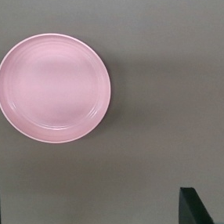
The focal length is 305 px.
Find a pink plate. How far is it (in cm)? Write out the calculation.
Position in the image: (53, 88)
Edge pixels: (53, 34), (53, 142)
Size in pixels = 142 - 34 = 108 px
Physical size ≈ 19.7 cm
Depth = focal length × physical size / size in pixels = 305 × 19.7 / 108 = 55.6 cm
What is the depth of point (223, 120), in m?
0.575
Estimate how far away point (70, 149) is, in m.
0.583
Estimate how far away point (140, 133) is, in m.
0.579
